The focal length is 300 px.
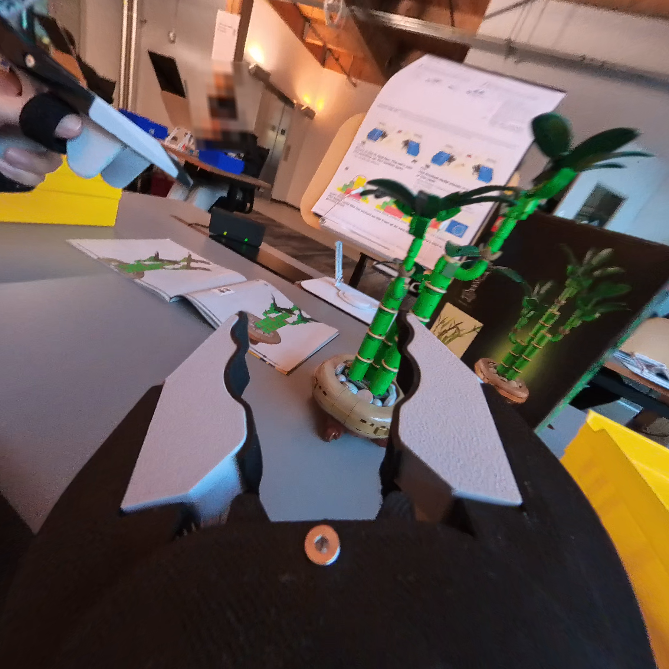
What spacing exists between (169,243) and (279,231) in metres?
4.441

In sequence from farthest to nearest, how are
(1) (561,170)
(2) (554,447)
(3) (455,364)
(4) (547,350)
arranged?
(2) (554,447), (4) (547,350), (1) (561,170), (3) (455,364)

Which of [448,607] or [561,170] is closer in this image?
[448,607]

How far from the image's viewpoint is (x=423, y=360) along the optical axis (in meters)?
0.100

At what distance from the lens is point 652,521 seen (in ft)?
0.682

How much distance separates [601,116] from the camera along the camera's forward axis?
3.325m

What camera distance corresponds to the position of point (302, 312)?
50.9 cm

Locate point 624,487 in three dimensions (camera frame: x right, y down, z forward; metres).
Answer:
(0.225, 0.120, 0.239)

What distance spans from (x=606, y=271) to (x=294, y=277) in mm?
510

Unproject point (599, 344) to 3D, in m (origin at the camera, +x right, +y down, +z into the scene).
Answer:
(0.266, 0.010, 0.309)

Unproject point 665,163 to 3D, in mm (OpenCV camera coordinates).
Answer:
(3466, -1804, 3266)

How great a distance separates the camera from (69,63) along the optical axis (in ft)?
8.038

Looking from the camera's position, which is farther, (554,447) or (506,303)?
(554,447)

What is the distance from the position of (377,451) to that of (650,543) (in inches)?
7.57

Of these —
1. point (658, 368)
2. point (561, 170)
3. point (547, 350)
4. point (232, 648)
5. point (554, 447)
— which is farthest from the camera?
point (658, 368)

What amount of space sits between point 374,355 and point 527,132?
0.480m

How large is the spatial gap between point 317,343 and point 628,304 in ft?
1.124

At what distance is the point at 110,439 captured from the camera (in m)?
0.071

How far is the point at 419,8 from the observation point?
13.991ft

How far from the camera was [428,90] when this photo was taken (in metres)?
0.552

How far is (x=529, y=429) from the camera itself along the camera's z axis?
0.251 ft

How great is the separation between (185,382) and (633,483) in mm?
323

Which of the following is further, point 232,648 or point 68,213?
point 68,213
